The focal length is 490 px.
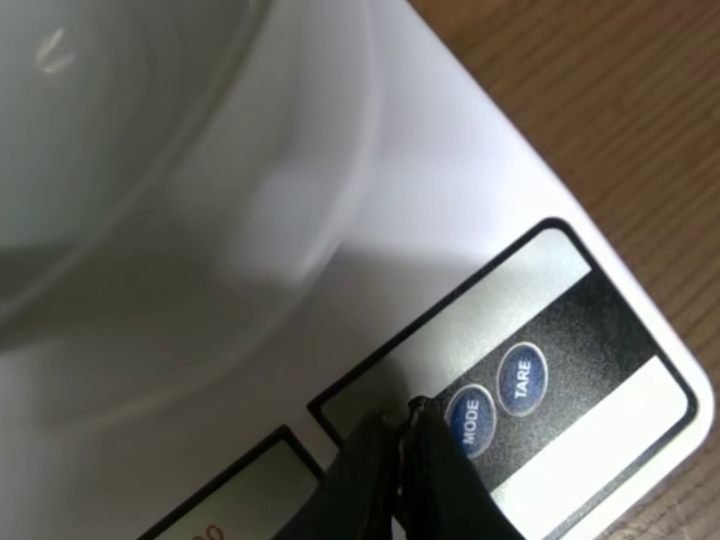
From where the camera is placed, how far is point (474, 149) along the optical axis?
10.6 centimetres

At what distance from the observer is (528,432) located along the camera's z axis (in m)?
0.101

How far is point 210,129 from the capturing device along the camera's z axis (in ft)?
0.366

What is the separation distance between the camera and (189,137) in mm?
113

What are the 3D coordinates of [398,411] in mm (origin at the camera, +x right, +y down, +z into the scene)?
(8, 30, 102)

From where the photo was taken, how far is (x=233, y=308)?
104 millimetres

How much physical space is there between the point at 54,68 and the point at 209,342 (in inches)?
2.97

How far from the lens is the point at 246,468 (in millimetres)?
101

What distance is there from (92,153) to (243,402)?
0.220 feet

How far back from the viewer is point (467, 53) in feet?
0.438

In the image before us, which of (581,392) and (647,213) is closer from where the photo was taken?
(581,392)

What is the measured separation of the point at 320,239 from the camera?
0.105m

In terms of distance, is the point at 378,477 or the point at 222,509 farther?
the point at 222,509

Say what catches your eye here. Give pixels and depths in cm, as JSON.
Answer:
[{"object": "scale", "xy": [416, 195], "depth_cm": 10.5}, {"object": "MODE button", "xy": [468, 423], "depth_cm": 10.1}, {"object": "bowl", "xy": [71, 150], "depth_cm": 11.7}]

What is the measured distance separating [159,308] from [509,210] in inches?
3.04

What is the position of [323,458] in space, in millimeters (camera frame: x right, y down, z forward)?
(-7, 39, 101)

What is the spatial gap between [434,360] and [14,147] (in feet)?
0.348
